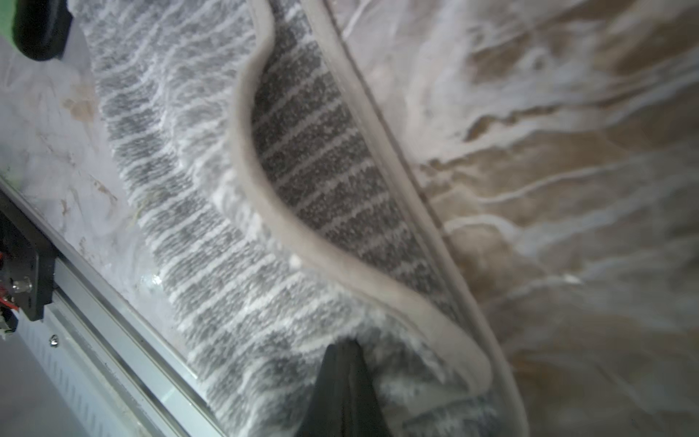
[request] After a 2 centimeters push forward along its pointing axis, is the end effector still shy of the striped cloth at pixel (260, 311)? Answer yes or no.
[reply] No
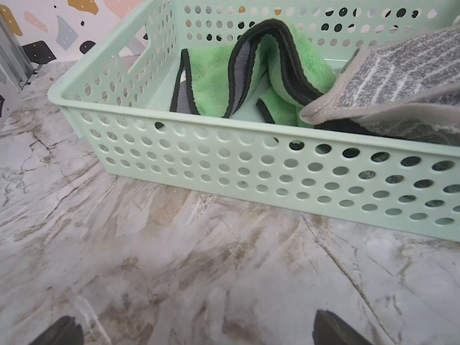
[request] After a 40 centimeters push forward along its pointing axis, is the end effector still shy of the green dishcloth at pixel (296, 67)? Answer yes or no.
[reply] No
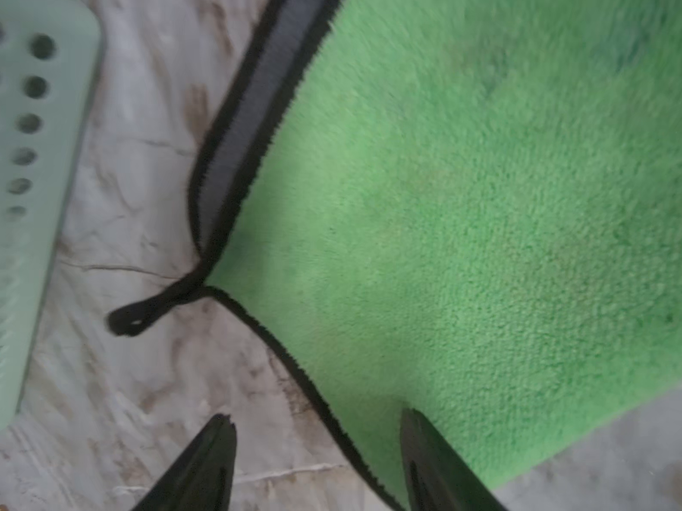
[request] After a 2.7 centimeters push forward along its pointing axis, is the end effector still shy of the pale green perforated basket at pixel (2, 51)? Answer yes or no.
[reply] Yes
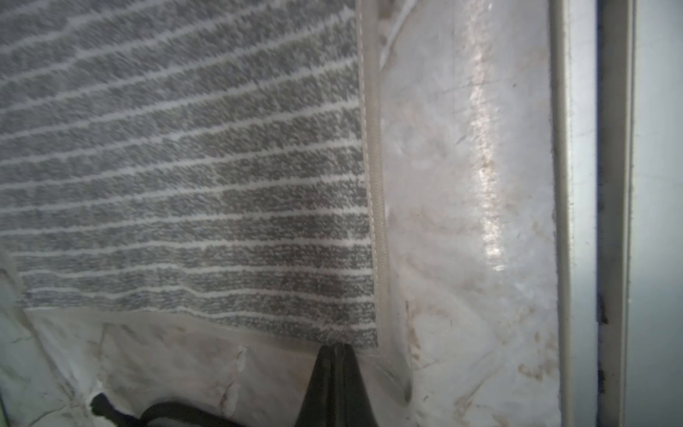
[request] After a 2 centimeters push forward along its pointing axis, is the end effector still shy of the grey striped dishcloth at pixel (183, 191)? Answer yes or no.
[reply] Yes
